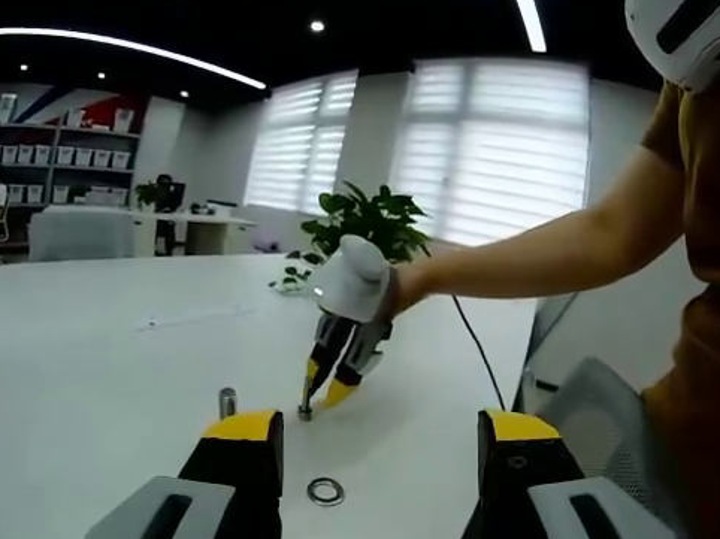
[request] Estimate the camera's range to point [477, 200]. Answer in a sentence.
[reply] The camera sees point [477, 200] at a depth of 8.1 feet.
[request] Estimate the camera's range to point [413, 96]. Answer in a sentence.
[reply] The camera sees point [413, 96] at a depth of 9.0 feet.
[request] Estimate the camera's range to point [501, 375]. Answer in a sentence.
[reply] The camera sees point [501, 375] at a depth of 1.9 feet.
[request] Estimate the camera's range to point [311, 512]. Answer in a sentence.
[reply] The camera sees point [311, 512] at a depth of 0.7 feet.
[request] Estimate the camera's range to point [565, 339]. Answer in a sentence.
[reply] The camera sees point [565, 339] at a depth of 6.5 feet.
[request] Estimate the camera's range to point [339, 106]. Answer in a sentence.
[reply] The camera sees point [339, 106] at a depth of 10.7 feet.
